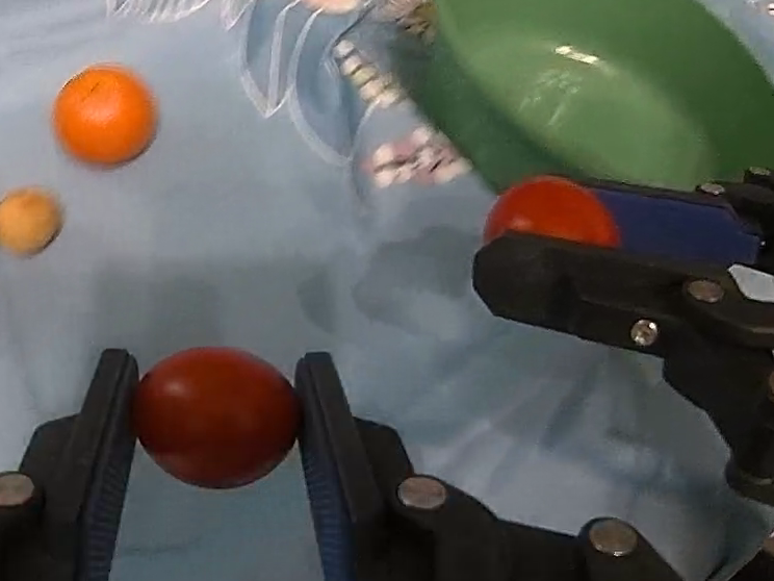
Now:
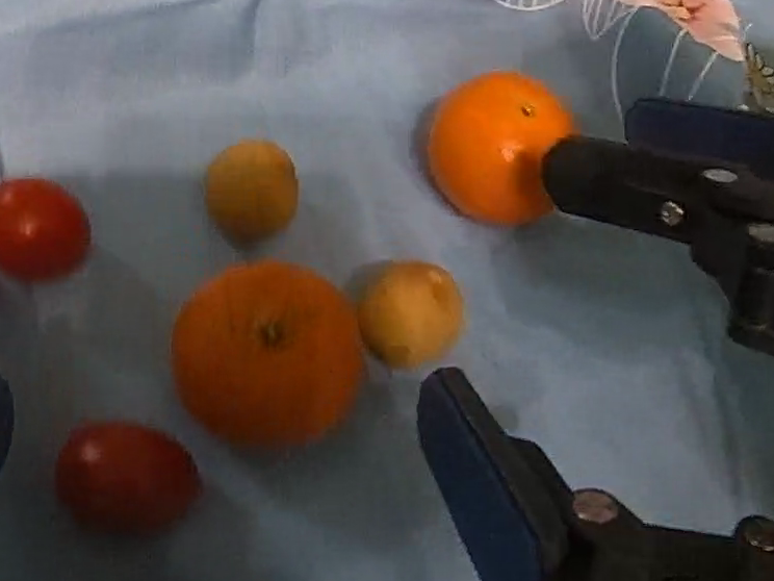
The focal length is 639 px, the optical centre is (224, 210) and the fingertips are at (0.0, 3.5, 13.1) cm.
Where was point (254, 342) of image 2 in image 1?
out of view
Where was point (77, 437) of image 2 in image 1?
out of view
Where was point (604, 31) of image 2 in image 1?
[238, 18]
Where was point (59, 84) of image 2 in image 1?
out of view
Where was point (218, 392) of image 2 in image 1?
out of view
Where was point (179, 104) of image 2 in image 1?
out of view
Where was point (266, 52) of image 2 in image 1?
out of view
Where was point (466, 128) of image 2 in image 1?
[61, 107]
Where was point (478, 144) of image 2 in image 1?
[71, 117]
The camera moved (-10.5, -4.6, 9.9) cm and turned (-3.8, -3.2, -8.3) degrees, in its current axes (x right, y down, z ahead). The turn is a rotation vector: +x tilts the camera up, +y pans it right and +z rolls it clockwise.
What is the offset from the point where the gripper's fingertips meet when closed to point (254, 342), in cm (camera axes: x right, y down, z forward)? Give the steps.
Same point in image 1: out of view, so can't triangulate
Estimated depth: about 11.5 cm
Right of the camera = (x - centre x) * depth / focal length = (254 - 224) * 11.5 / 639 = 0.5 cm
Down from the camera = (y - centre y) * depth / focal length = (342 - 210) * 11.5 / 639 = 2.4 cm
From the fingertips = (right, down, depth) - fingertips = (0.5, 2.4, 11.5) - (0.0, 3.5, 13.1) = (0.5, -1.1, -1.6) cm
Between the fingers? maybe
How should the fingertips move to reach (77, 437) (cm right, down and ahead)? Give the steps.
Same point in image 1: out of view, so can't triangulate
Estimated depth: about 11.5 cm
Right of the camera: about -2.8 cm
Down from the camera: about 4.4 cm
From the fingertips = (right, down, depth) - fingertips = (-2.8, 4.4, 11.5) - (0.0, 3.5, 13.1) = (-2.8, 0.9, -1.6) cm
Between the fingers? maybe
